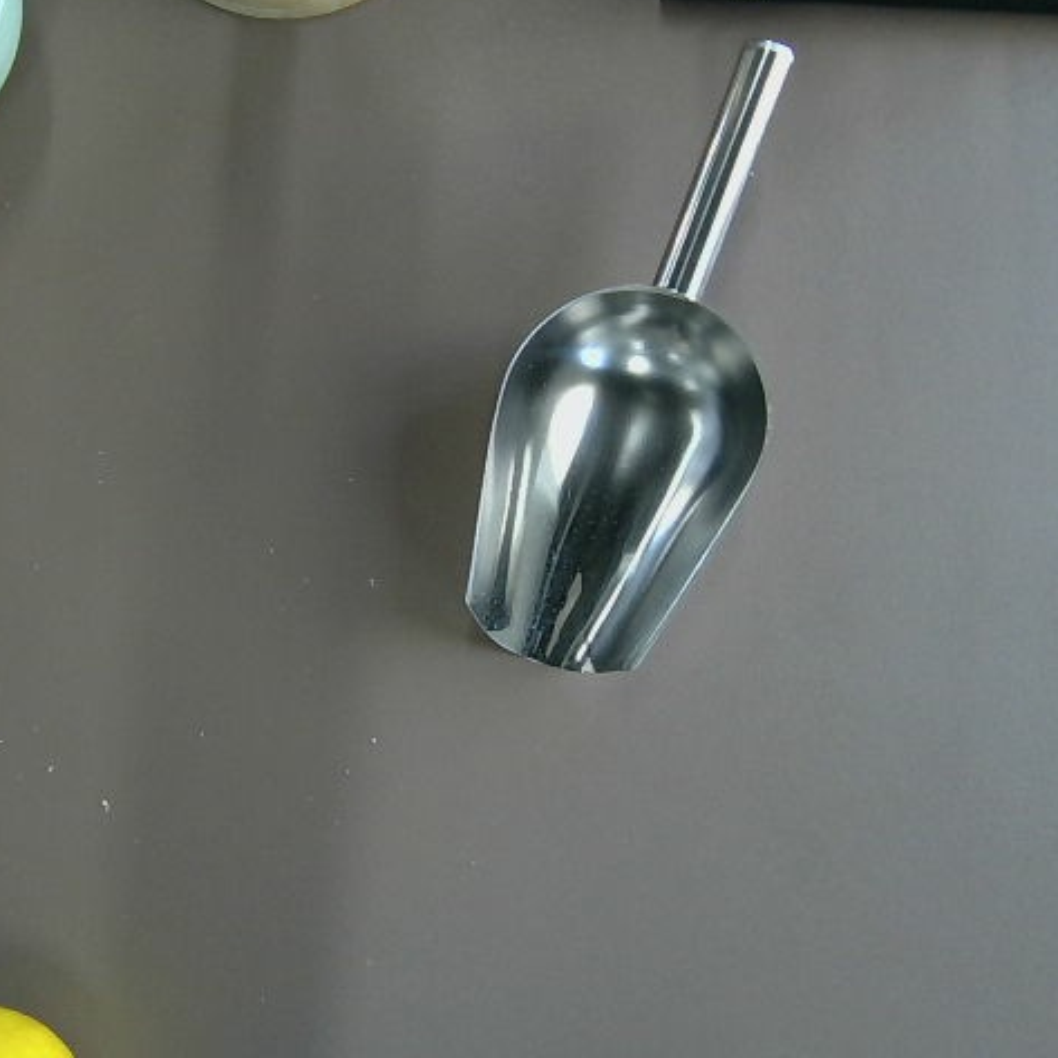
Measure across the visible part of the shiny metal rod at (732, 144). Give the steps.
True size ≈ 9.2 cm
Edge pixels: (677, 291), (773, 40)
Size in pixels = √((773 − 677)² + (291 − 40)²) = 269 px
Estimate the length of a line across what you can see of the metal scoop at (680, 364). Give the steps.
True size ≈ 8.2 cm
Edge pixels: (565, 307), (765, 407)
Size in pixels = √((765 − 565)² + (407 − 307)²) = 224 px
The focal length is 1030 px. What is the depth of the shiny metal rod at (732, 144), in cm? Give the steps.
Distance = focal length × true size ÷ size in pixels = 1030 × 9.2 ÷ 269 = 35.2 cm
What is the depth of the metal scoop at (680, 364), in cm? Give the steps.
Distance = focal length × true size ÷ size in pixels = 1030 × 8.2 ÷ 224 = 37.7 cm
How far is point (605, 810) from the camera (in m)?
0.41
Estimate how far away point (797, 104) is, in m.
0.42
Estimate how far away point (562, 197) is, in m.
0.43
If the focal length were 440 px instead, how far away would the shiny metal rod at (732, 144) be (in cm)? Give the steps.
Distance = focal length × true size ÷ size in pixels = 440 × 9.2 ÷ 269 = 15.0 cm
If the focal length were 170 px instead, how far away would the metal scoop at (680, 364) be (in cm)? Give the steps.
Distance = focal length × true size ÷ size in pixels = 170 × 8.2 ÷ 224 = 6.2 cm
